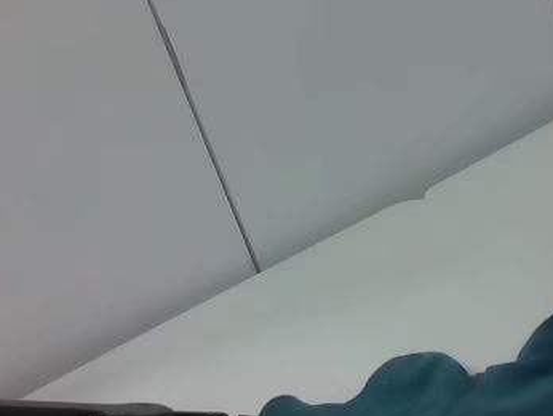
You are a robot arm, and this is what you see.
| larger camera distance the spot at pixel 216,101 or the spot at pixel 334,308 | spot at pixel 216,101 |
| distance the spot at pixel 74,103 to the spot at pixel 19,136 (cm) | 5.1 |
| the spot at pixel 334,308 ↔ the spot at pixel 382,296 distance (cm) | 3.9 |
